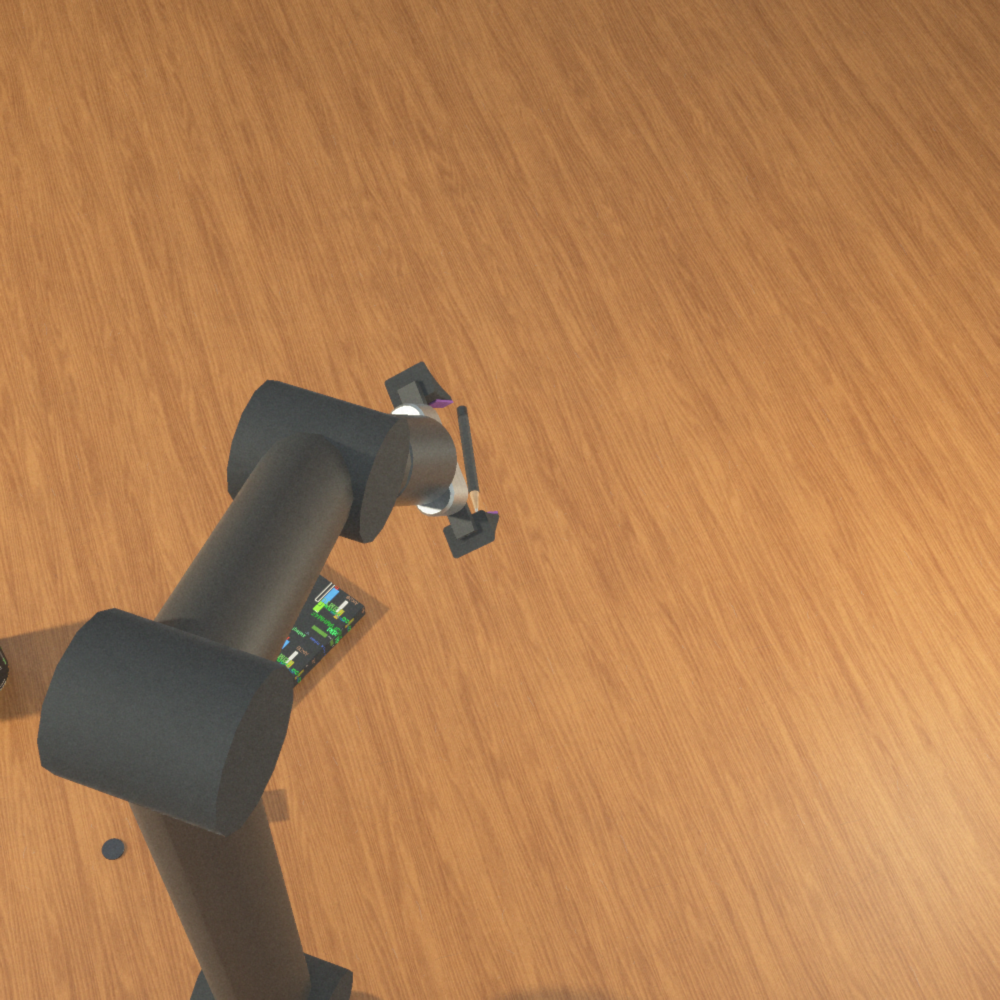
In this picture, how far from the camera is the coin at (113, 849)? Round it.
It's about 1.5 m away.
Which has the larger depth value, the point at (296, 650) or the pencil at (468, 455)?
That would be the point at (296, 650).
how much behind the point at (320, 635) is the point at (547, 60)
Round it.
The point at (547, 60) is 0.5 m farther back.
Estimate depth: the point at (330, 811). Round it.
It's roughly 1.5 m from the lens.
